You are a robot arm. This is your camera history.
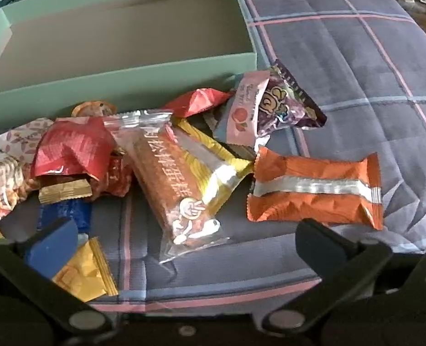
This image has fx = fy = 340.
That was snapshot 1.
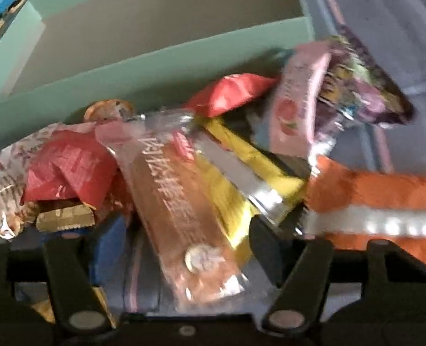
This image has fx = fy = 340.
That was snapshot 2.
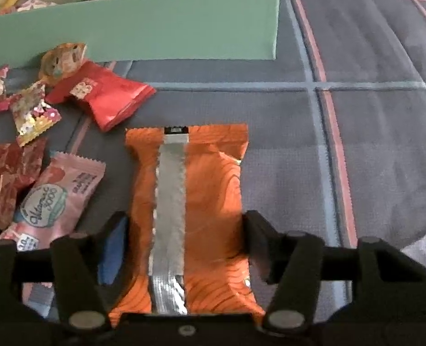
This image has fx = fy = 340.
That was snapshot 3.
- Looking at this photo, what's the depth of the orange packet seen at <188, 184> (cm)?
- Roughly 14.4 centimetres.
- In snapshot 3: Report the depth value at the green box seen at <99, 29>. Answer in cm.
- Roughly 23.3 centimetres.
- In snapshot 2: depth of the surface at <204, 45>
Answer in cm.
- Roughly 22.3 centimetres.
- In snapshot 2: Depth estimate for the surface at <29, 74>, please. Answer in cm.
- Roughly 39.4 centimetres.
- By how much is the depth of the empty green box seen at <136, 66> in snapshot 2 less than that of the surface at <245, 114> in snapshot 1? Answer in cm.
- 5.2 centimetres.
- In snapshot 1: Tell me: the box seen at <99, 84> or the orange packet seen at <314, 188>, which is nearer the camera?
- The orange packet.
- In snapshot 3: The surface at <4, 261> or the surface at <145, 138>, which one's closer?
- The surface at <4, 261>.
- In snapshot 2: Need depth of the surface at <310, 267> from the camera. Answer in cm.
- Roughly 7.7 centimetres.
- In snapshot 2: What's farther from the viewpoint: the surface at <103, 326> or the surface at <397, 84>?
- The surface at <397, 84>.
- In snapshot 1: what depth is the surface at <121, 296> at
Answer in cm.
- Roughly 24.9 centimetres.
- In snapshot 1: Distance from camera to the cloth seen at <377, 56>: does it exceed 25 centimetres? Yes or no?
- Yes.
